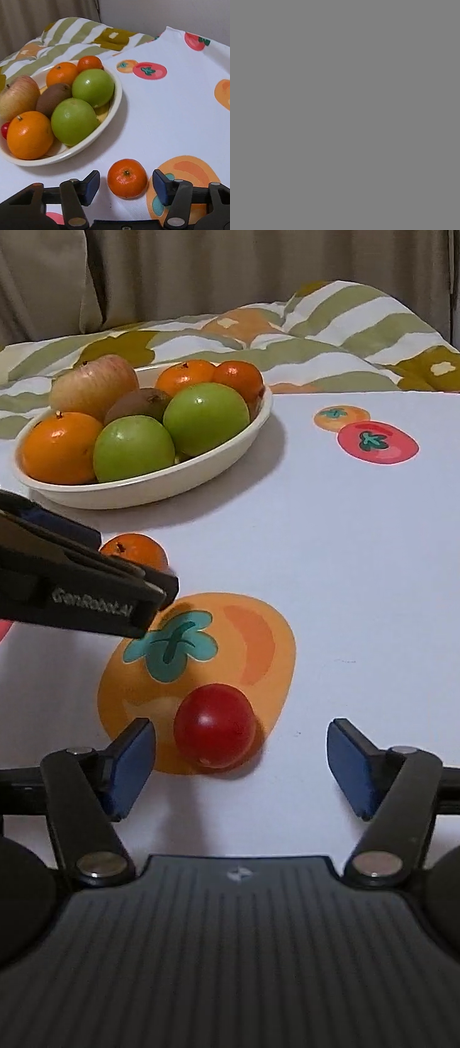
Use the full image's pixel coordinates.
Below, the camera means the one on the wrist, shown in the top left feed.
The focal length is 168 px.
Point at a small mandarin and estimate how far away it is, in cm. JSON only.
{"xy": [127, 178], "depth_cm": 14.8}
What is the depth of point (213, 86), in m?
0.255
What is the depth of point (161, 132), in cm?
20.7
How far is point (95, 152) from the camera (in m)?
0.197
